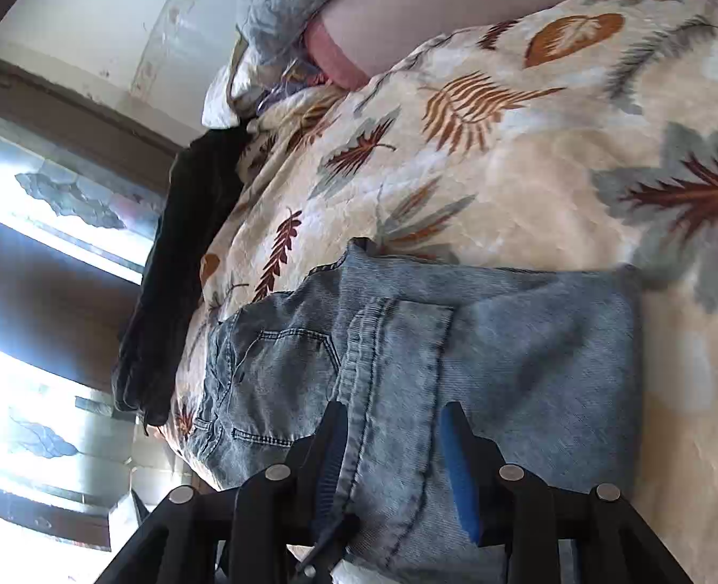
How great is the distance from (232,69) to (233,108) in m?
0.103

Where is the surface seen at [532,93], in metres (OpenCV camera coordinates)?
(0.144, -0.179, 0.221)

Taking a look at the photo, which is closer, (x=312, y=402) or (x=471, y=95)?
(x=312, y=402)

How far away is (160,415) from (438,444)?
604 mm

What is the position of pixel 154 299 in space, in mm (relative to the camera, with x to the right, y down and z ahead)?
(-419, 5, 581)

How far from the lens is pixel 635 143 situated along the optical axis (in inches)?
6.00

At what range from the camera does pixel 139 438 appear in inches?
37.72

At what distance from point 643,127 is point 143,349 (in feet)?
2.629

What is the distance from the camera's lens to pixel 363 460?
0.638ft

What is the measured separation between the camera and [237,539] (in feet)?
0.169

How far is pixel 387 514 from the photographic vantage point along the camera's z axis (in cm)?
16.6

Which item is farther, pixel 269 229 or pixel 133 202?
pixel 133 202

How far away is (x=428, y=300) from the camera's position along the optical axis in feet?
0.699

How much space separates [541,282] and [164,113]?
4.951ft

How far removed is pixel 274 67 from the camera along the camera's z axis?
0.575 metres

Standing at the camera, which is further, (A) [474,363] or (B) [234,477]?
(B) [234,477]

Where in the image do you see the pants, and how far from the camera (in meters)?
(492, 352), 0.163 meters

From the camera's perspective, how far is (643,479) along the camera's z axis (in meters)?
0.093
